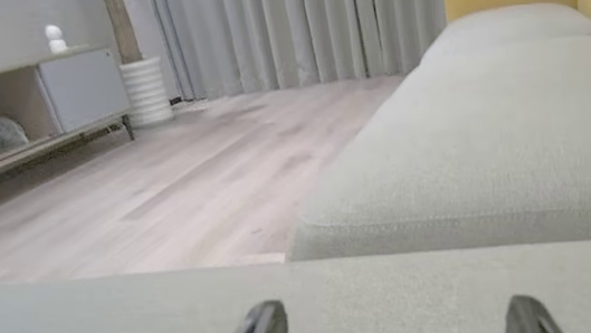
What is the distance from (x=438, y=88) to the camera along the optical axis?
996mm

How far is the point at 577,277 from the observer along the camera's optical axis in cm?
30.5

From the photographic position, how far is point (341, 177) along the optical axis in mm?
683

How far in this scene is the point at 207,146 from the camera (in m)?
2.664

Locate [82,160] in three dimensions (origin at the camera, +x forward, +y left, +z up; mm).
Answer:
(2962, 1035, 12)

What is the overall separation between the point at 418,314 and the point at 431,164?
348 millimetres

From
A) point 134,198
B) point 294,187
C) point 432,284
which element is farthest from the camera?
point 134,198

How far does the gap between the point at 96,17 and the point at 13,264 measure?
2.149 meters

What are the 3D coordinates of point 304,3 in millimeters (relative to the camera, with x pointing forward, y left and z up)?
(3723, -75, 998)

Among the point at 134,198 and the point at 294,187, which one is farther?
the point at 134,198

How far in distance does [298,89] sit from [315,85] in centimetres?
12.7

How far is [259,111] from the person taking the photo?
3.255m

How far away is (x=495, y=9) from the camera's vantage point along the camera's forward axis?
2439mm

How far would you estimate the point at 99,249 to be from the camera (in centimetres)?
166.4

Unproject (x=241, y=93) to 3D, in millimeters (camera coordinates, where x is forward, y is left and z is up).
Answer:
(4054, 350, 484)

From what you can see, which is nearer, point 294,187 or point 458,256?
point 458,256

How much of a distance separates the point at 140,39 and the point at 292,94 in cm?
102.3

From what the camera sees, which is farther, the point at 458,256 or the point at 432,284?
the point at 458,256

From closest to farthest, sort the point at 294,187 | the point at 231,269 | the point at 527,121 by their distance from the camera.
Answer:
the point at 231,269
the point at 527,121
the point at 294,187

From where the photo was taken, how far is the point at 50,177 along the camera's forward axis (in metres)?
2.706

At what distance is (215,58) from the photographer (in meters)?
4.050

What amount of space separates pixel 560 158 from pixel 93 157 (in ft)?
8.902

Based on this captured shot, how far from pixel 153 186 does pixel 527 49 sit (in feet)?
4.797
